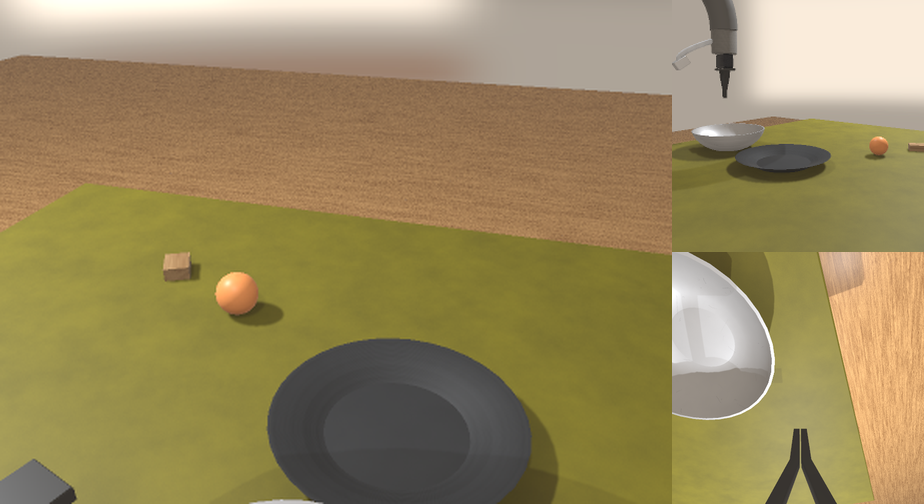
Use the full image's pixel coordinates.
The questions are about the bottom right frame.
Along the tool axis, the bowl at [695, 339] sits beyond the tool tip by 11 centimeters.
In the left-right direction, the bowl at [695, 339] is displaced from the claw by 13 centimeters left.
